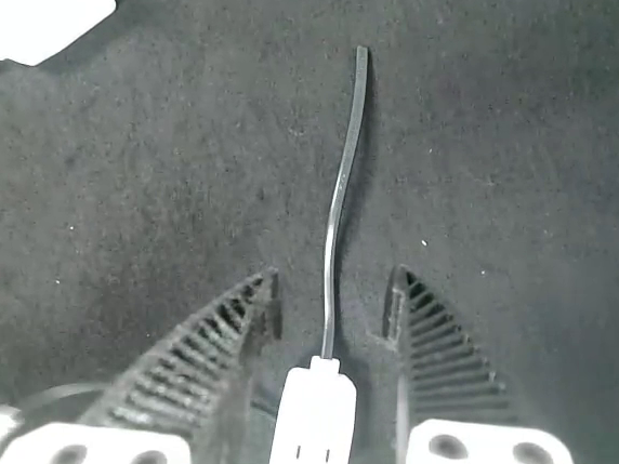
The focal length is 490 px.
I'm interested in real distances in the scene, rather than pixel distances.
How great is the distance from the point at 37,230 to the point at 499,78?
0.21m

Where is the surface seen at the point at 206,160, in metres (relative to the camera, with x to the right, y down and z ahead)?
(-0.044, -0.031, 0.211)

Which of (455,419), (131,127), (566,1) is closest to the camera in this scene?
(455,419)

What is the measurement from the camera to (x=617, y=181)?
191 mm

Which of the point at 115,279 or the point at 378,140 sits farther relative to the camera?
the point at 115,279

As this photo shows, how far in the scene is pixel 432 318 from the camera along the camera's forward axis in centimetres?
10.9

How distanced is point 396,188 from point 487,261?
0.05 meters

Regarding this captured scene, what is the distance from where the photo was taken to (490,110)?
0.634ft

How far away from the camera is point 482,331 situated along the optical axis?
205mm

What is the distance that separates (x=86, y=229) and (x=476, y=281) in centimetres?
17.2

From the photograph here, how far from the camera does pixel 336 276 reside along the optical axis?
8.30 inches

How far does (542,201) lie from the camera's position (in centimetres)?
19.5

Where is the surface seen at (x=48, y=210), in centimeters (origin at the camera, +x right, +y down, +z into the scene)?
(-11.8, -1.0, 22.4)

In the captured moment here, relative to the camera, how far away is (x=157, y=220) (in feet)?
0.71

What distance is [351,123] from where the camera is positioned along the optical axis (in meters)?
0.20

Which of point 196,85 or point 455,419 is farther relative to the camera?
point 196,85

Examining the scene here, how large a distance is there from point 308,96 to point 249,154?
1.37 inches

